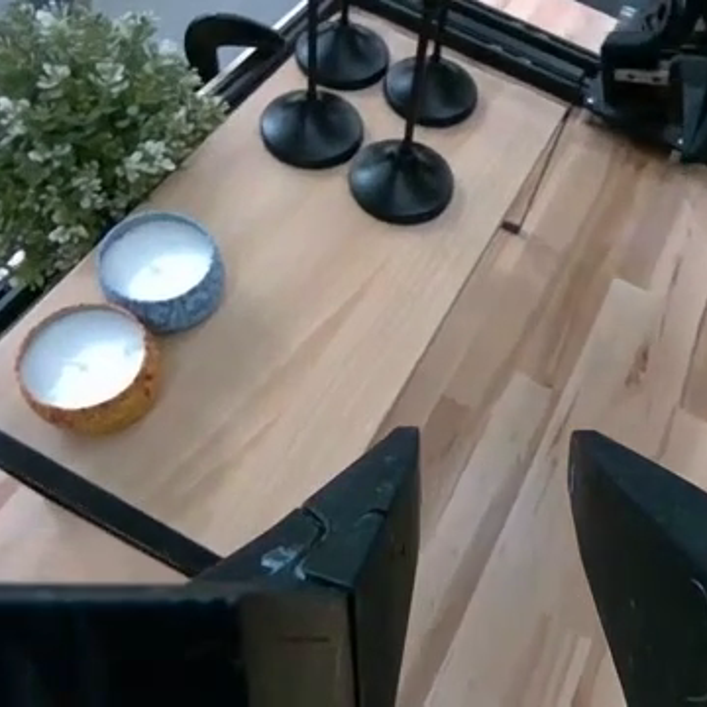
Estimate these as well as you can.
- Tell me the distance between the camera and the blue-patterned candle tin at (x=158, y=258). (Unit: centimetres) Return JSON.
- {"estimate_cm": 32.9}
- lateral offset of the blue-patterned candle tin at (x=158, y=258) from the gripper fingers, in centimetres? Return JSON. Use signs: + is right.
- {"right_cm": -15.8}
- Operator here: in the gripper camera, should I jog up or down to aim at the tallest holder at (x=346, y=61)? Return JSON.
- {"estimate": "up"}
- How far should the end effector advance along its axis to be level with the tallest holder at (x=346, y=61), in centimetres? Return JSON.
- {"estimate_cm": 40.5}
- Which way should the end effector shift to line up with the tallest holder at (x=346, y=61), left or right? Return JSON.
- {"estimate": "left"}
